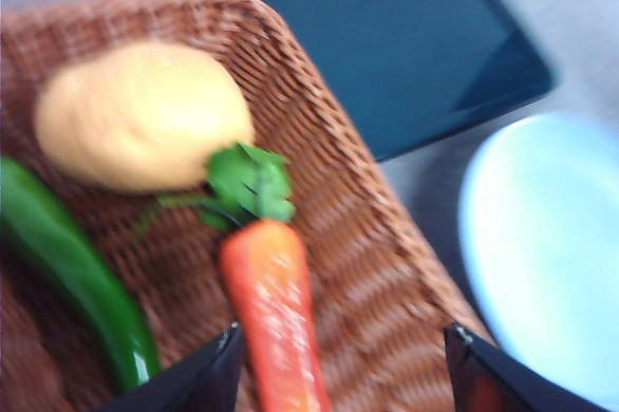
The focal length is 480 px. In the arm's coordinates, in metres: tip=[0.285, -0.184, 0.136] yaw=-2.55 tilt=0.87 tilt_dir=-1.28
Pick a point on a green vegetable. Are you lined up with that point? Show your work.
Green vegetable: pixel (38, 227)
Spot straight below the gripper: (269, 401)
Offset right in the image: about -0.105 m
Offset up in the image: about 0.060 m
Image right, in the arm's axes = (cos(yaw), sin(yaw)) = (cos(-2.55), sin(-2.55)) = (-0.830, -0.558)
Image up, in the arm's axes = (-sin(yaw), cos(yaw)) = (0.558, -0.830)
Move = offset right * image right + offset up * image up = -0.105 * (-0.830, -0.558) + 0.060 * (0.558, -0.830) = (0.121, 0.009) m
Goal = tip + move = (0.285, -0.184) + (0.121, 0.009) = (0.406, -0.175) m
Distance to move = sqrt(0.121^2 + 0.009^2) = 0.121 m
Lined up (within 0.02 m)? 0.121 >= 0.02, so no
